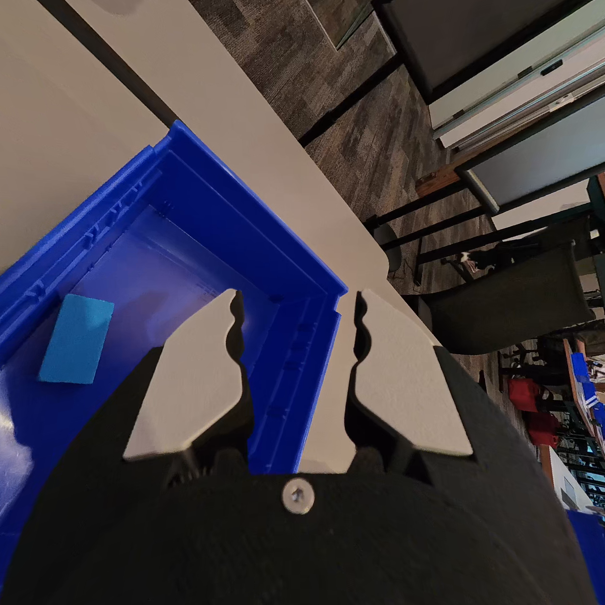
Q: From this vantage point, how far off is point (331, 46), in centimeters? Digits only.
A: 208.1
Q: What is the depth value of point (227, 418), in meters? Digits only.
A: 0.068
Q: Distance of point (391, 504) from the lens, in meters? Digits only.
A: 0.049
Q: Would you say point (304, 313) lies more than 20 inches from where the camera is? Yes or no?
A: no
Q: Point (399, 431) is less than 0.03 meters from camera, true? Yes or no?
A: no
